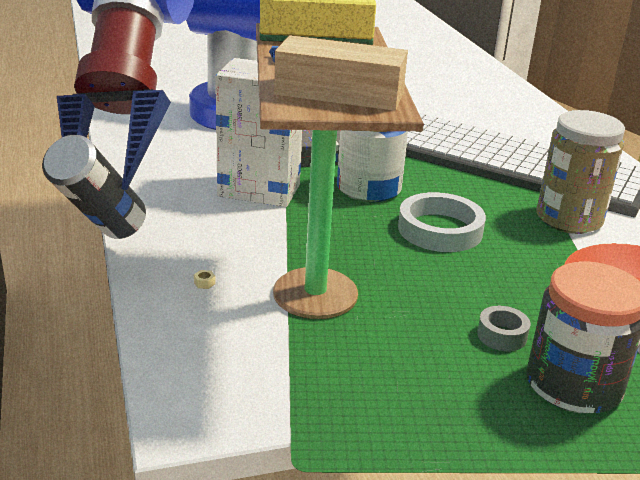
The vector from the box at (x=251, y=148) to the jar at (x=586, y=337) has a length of 18.3 inches.
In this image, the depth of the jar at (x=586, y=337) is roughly 26.6 inches.
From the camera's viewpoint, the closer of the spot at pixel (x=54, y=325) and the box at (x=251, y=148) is the box at (x=251, y=148).
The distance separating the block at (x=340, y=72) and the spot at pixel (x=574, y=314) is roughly 10.6 inches.
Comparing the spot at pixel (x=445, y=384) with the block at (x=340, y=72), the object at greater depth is the spot at pixel (x=445, y=384).
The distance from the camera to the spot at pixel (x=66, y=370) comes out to 78.3 inches.
